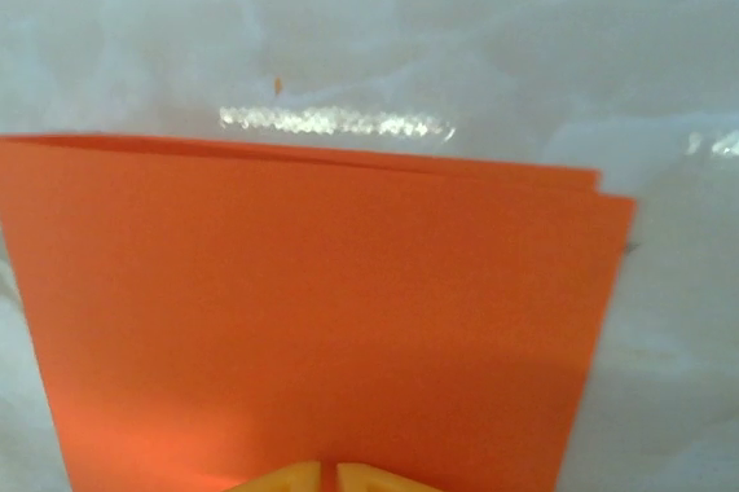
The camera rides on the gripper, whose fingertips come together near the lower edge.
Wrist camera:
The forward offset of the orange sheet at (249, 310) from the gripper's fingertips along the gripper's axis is 0.006 meters.
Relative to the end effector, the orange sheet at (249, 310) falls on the left.
